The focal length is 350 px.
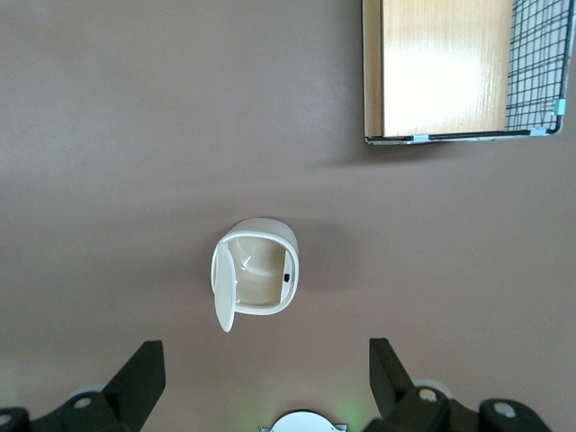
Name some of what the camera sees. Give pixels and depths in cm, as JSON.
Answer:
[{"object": "lid", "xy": [221, 291], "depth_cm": 53.6}, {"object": "trash can", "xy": [261, 270], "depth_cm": 65.0}, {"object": "wooden box", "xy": [445, 67], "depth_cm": 44.6}]

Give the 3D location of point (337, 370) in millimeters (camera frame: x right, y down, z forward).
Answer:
(93, 312, 701)

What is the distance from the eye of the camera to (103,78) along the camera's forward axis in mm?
606

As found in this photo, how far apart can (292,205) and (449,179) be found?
0.924 feet

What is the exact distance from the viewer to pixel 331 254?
0.650 meters

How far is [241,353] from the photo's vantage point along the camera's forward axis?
70.4 cm

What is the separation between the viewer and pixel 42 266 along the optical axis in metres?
0.687

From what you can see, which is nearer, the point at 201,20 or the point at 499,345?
the point at 201,20

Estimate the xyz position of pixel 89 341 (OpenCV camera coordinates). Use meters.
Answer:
(-0.423, 0.261, 0.717)

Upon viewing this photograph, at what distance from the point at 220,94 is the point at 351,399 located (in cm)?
65.1

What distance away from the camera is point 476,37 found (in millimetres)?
438

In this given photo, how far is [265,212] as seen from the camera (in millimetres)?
640

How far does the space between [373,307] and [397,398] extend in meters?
0.592

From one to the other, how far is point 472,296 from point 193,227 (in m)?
0.544

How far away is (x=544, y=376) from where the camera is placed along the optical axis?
0.680 meters

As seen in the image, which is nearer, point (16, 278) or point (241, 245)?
point (241, 245)

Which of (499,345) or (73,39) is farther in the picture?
(499,345)

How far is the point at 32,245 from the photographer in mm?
678
